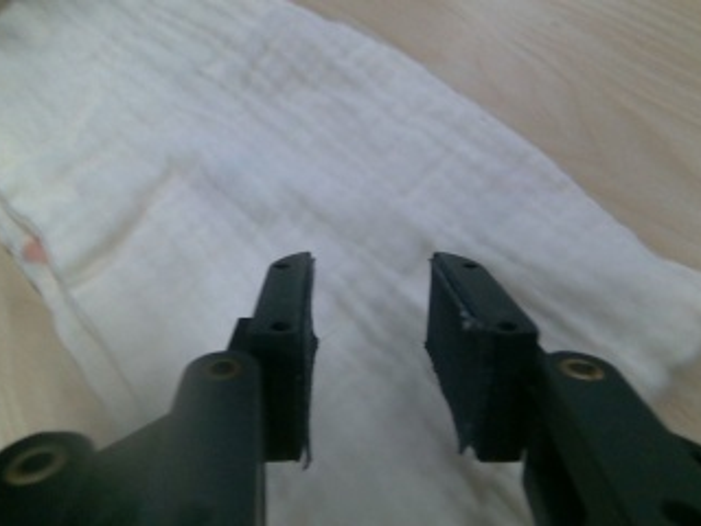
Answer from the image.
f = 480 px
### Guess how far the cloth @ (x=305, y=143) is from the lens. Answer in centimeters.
16.2 cm.

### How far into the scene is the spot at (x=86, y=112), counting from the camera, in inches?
6.9 in.

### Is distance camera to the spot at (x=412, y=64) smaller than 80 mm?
No.

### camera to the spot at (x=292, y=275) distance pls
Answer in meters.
0.092 m.

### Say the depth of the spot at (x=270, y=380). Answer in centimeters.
7.2 cm.

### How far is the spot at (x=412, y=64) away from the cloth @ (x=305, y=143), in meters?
0.052 m.

